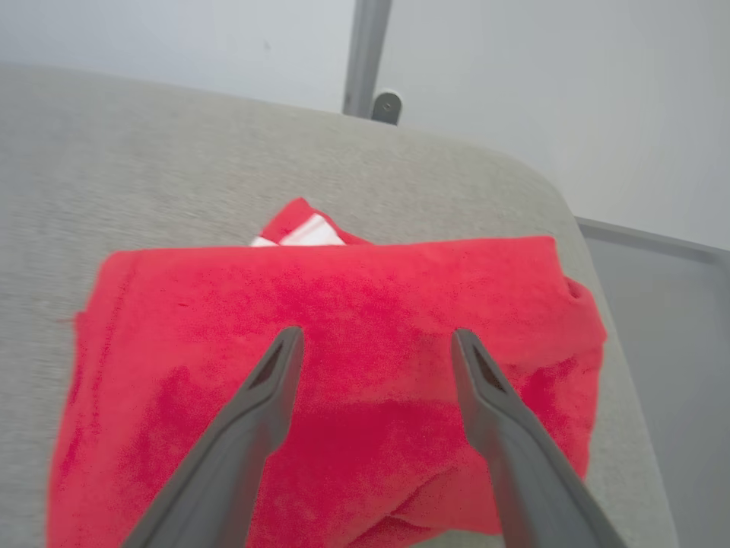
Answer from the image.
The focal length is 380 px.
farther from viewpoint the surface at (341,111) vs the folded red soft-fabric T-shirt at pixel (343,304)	the surface at (341,111)
